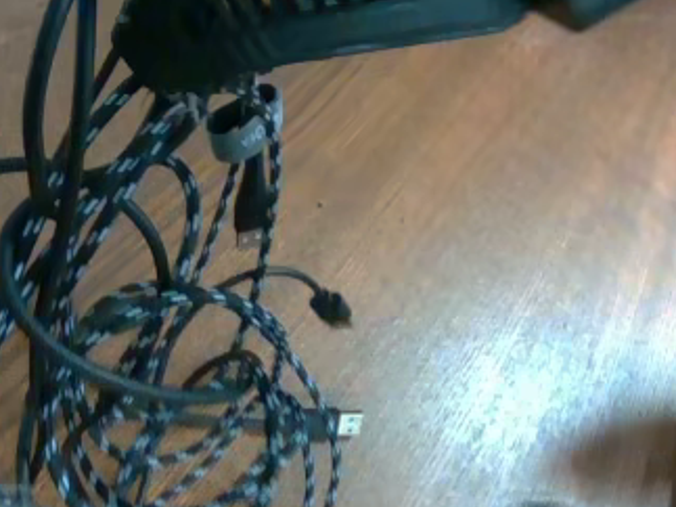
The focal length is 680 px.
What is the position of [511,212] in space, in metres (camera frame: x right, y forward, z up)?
(0.114, 0.467, 0.026)

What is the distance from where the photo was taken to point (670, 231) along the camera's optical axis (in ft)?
1.699

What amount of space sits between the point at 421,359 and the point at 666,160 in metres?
0.306

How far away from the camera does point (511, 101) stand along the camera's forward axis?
1.735 ft

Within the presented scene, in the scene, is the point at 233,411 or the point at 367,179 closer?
the point at 233,411

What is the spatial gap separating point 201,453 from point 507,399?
0.177 m

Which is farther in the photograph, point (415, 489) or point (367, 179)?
point (367, 179)

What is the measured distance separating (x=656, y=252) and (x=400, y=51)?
230mm

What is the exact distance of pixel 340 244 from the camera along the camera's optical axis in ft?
1.313

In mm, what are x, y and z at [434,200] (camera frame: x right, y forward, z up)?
(60, 446, 34)

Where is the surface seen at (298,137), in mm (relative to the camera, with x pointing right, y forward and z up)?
(-26, 433, 73)

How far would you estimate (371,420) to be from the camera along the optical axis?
349 mm

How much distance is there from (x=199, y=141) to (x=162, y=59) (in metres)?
0.253

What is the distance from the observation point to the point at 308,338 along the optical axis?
1.183ft

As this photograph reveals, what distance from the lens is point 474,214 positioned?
1.484ft

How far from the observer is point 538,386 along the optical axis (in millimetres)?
401

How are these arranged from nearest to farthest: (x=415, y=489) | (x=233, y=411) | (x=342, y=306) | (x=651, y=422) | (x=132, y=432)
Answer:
(x=132, y=432) < (x=233, y=411) < (x=415, y=489) < (x=342, y=306) < (x=651, y=422)

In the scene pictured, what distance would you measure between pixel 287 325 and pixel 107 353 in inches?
3.74

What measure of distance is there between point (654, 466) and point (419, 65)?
0.307 meters

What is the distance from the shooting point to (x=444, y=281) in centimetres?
41.5

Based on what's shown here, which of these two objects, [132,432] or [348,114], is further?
[348,114]

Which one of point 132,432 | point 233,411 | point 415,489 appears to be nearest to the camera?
point 132,432

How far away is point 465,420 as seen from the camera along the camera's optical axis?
37.1 centimetres
